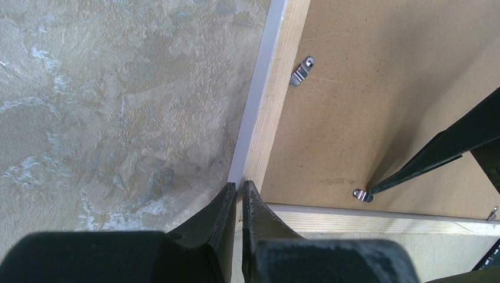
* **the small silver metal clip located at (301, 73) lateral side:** Right.
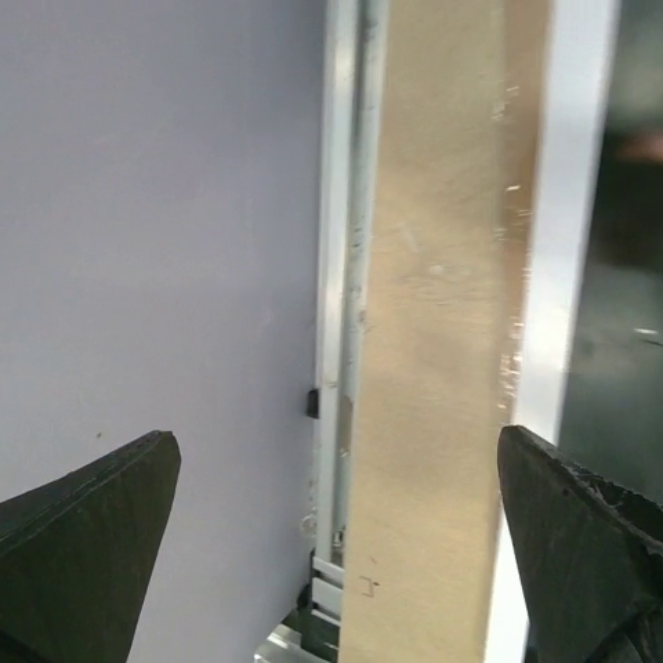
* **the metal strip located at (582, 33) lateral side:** Right.
